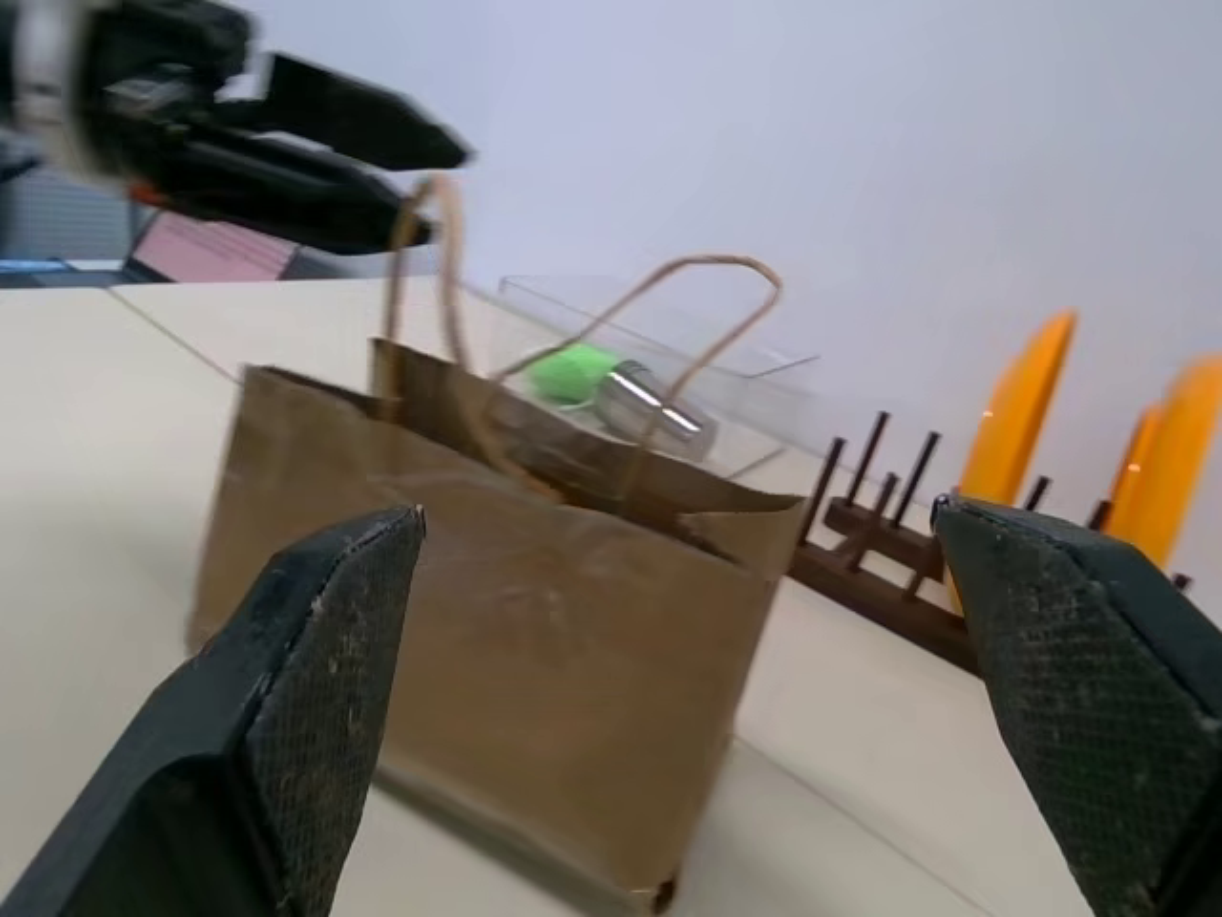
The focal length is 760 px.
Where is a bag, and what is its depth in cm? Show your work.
Pixel: (596, 583)
Endpoints: (254, 369), (736, 703)
Span in pixels = √((736 − 254)² + (703 − 369)²) = 586 px
Actual span ≈ 18.5 cm
Depth = focal length × actual span / span in pixels = 760 × 18.5 / 586 = 24.0 cm
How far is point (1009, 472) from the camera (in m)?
0.401
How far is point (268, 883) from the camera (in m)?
0.062
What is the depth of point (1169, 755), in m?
0.061
